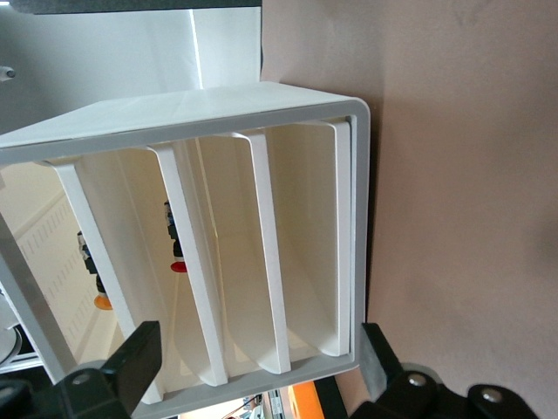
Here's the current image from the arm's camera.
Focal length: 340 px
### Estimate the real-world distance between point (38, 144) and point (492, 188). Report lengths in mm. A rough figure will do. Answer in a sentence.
My estimate is 270 mm.

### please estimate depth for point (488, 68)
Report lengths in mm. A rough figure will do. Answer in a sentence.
I'd say 156 mm.

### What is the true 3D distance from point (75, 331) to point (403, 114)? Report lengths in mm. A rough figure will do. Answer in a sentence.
I'd say 341 mm.

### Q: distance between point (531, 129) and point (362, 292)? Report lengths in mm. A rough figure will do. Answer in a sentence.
I get 217 mm.

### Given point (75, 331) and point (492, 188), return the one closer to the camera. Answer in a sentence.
It's point (492, 188).

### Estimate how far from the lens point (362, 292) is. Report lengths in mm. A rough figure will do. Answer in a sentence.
I'd say 325 mm.

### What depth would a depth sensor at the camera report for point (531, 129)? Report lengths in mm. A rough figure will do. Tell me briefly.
Depth: 140 mm.

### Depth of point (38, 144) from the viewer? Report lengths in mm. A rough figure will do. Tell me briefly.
Maybe 220 mm.

